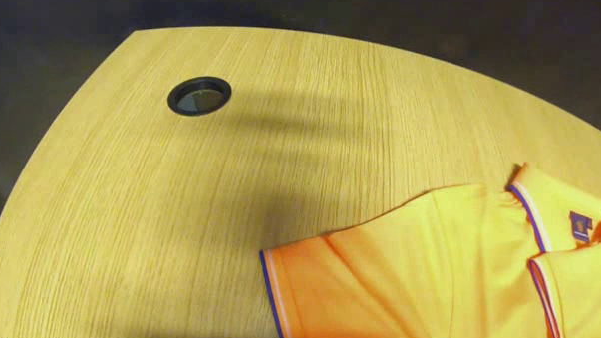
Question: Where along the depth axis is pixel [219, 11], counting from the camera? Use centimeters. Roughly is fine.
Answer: 34 cm

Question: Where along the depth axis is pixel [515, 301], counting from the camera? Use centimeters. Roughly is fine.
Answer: 18 cm

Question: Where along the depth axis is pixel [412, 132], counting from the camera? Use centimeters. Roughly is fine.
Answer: 27 cm

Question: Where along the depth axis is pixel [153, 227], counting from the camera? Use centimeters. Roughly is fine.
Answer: 20 cm

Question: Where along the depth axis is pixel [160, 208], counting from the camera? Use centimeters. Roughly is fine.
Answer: 21 cm

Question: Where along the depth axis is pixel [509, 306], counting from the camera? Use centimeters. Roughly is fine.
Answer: 18 cm

